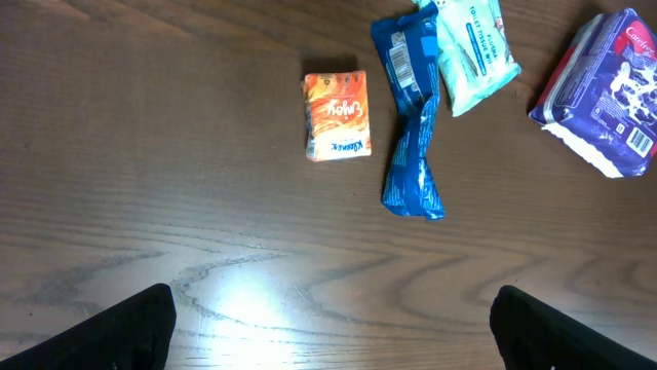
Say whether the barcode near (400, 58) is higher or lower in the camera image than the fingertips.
higher

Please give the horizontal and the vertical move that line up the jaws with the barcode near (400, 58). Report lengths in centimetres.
6.1 cm to the right and 4.4 cm up

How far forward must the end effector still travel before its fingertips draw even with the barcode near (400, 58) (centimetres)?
23.9 cm

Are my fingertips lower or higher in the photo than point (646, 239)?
lower

